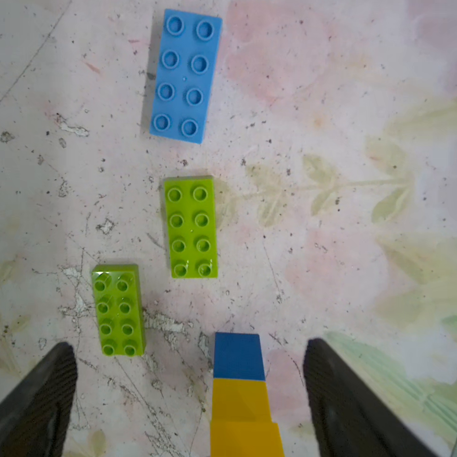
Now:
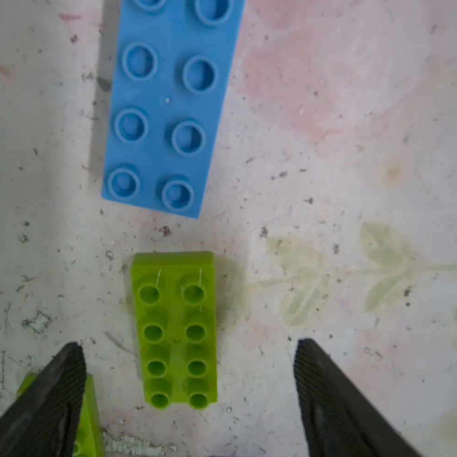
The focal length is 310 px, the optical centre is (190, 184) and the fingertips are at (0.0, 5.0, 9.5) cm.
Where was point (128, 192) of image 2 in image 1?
[163, 128]
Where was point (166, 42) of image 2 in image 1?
[183, 49]
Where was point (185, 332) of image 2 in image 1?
[196, 224]
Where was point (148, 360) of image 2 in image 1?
[173, 243]
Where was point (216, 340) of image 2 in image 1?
[216, 237]
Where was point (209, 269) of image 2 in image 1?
[211, 186]
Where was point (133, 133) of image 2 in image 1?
[167, 95]
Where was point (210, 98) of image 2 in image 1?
[205, 75]
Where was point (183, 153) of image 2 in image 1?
[192, 104]
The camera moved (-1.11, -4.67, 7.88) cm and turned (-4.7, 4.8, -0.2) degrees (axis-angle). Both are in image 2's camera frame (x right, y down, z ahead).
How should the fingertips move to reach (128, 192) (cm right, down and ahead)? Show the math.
Match in image 1: (163, 128)
Lens distortion: small, but non-square pixels can throw off triangulation
Depth by eye ≈ 9.4 cm
Right of the camera = (x - centre x) * depth / focal length = (128 - 190) * 9.4 / 310 = -1.9 cm
Down from the camera = (y - centre y) * depth / focal length = (192 - 184) * 9.4 / 310 = 0.2 cm
From the fingertips = (right, down, depth) - fingertips = (-1.9, 0.2, 9.4) - (0.0, 5.0, 9.5) = (-1.9, -4.8, -0.1) cm
Would the fingertips close on that exact spot? no
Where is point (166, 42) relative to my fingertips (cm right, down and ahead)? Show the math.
Match in image 1: (183, 49)
Lens distortion: small, but non-square pixels can throw off triangulation
Depth by eye ≈ 8.2 cm
Right of the camera ≈ -0.6 cm
Down from the camera ≈ -3.5 cm
From the fingertips = (right, down, depth) - fingertips = (-0.6, -3.5, 8.2) - (0.0, 5.0, 9.5) = (-0.6, -8.5, -1.3) cm
Would the fingertips close on that exact spot? no
